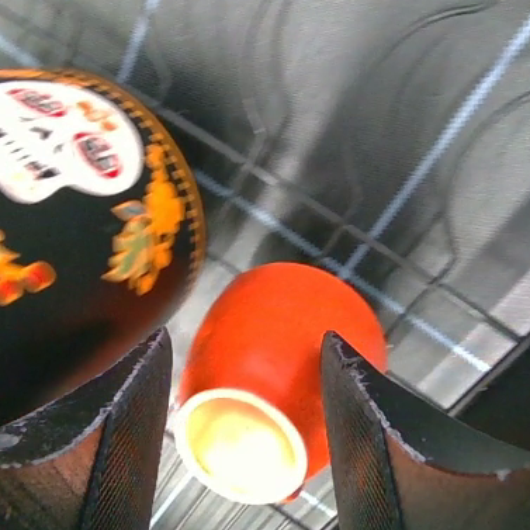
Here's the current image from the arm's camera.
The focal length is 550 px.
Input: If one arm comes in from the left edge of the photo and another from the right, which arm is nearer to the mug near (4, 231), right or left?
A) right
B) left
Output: B)
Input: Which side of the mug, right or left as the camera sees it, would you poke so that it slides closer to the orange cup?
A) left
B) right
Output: A)
